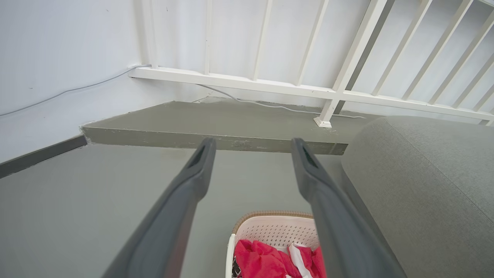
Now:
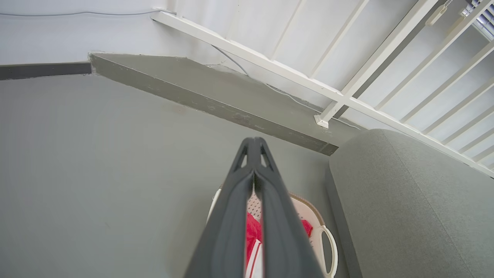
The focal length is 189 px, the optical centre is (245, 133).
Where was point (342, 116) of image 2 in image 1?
[343, 110]
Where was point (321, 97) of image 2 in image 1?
[314, 99]
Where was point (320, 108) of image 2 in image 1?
[318, 108]
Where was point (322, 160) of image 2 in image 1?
[334, 162]
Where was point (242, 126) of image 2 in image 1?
[244, 152]
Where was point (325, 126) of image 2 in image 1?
[328, 126]
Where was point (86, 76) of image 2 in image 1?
[83, 148]
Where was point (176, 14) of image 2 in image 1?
[151, 66]
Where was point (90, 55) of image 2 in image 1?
[81, 128]
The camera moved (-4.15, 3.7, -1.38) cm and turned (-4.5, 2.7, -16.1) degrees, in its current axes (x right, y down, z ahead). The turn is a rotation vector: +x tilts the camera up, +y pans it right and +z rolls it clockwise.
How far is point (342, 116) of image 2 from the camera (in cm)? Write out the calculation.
In image 1: (343, 110)
Lens distortion: small
Without the rotation = (343, 110) rotated by (4.5, -2.7, 16.1) degrees = (337, 122)
Disparity in y = 122 - 116 = 6 px, too small to triangulate
Depth ≈ 116.5 cm
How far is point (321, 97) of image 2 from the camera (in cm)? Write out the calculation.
In image 1: (314, 99)
Lens distortion: small
Without the rotation = (314, 99) rotated by (4.5, -2.7, 16.1) degrees = (314, 104)
Disparity in x = 314 - 321 = -7 px, too small to triangulate
Depth ≈ 109.9 cm
